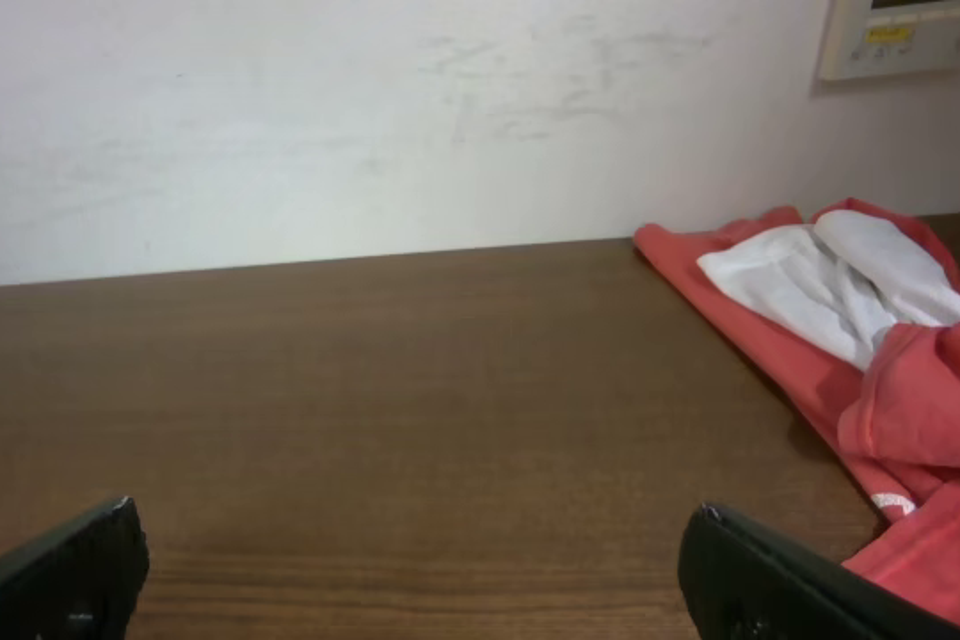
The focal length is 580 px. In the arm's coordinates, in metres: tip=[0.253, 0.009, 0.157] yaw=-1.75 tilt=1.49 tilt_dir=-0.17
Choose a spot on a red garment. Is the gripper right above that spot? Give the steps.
Red garment: at (925, 560)
Going straight down, the gripper lands: below the image
Gap right in the image ≈ 0.213 m
Gap up in the image ≈ 0.108 m
Image right, in the arm's axes = (cos(yaw), sin(yaw)) = (cos(-1.75), sin(-1.75)) = (-0.178, -0.984)
Image up, in the arm's axes = (-sin(yaw), cos(yaw)) = (0.984, -0.178)
Move = gap right × image right + gap up × image up = 0.213 × (-0.178, -0.984) + 0.108 × (0.984, -0.178) = (0.068, -0.229) m
Target = tip + move = (0.253, 0.009) + (0.068, -0.229) = (0.321, -0.220) m
Distance to move = √(0.068² + (-0.229)²) = 0.239 m
Lined up (within 0.02 m)? 0.239 ≥ 0.02, so no
